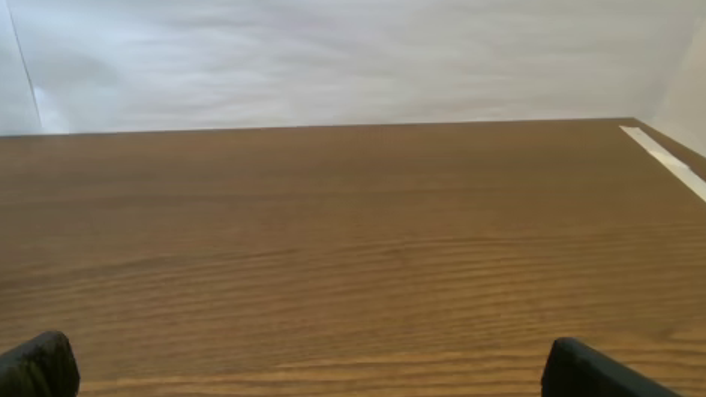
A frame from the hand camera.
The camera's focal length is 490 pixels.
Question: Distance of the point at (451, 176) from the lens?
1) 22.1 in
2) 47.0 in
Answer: 1

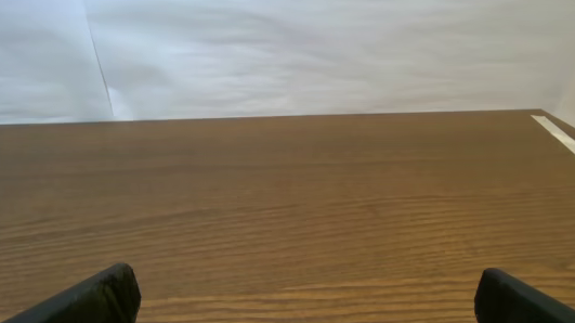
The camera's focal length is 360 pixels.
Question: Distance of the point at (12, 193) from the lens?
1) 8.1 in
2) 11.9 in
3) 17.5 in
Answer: 3

